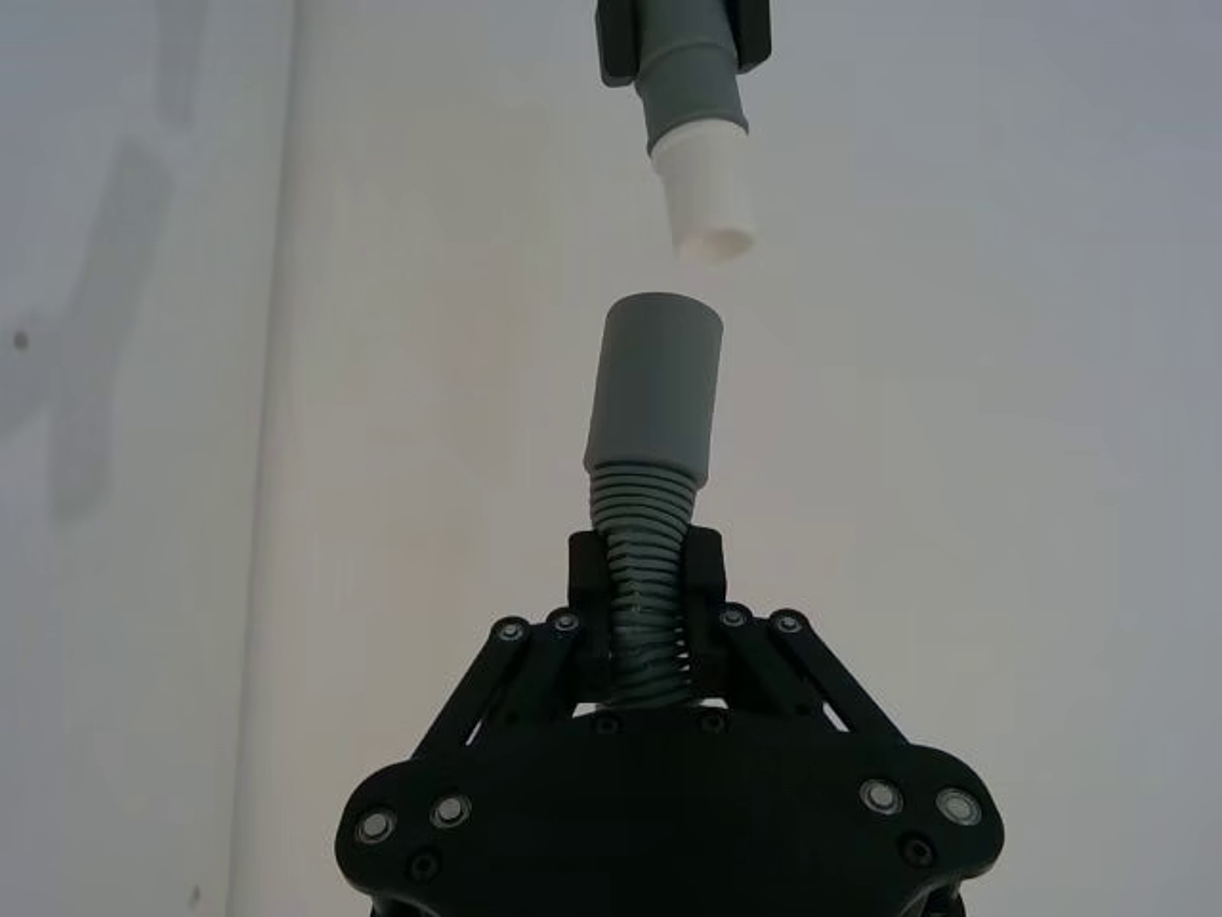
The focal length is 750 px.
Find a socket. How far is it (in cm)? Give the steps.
Position in the image: (659, 379)
Edge pixels: (646, 462), (672, 294)
Span in pixels = √((672 − 646)² + (462 − 294)²) = 170 px
Real span ≈ 3.8 cm
Depth = focal length × real span ÷ span in pixels = 750 × 3.8 ÷ 170 = 16.8 cm
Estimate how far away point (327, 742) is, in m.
0.447
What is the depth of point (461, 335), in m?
0.460
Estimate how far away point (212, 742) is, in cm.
34.2
